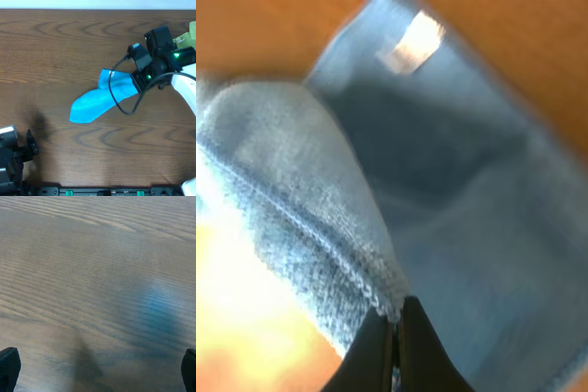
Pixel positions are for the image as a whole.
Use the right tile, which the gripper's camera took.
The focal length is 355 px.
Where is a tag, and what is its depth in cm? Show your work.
Location: (415, 40)
Opposite edges: (402, 37), (429, 56)
Span in pixels = sqrt((429 - 402)**2 + (56 - 37)**2) = 33 px
Actual span ~ 2.2 cm
Depth = focal length * actual span / span in pixels = 355 * 2.2 / 33 = 23.7 cm
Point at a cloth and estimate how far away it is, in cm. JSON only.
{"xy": [501, 228], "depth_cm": 23.8}
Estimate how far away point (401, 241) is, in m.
0.245
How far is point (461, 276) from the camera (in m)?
0.244
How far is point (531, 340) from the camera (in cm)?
24.2
